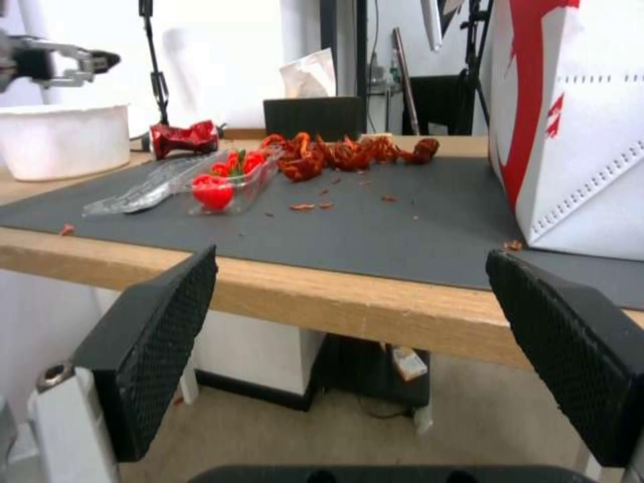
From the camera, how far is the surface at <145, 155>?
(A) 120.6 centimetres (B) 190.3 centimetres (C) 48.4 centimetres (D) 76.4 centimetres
D
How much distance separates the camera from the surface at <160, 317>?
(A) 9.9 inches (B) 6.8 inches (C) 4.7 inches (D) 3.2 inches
D
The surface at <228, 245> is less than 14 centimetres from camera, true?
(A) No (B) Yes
A
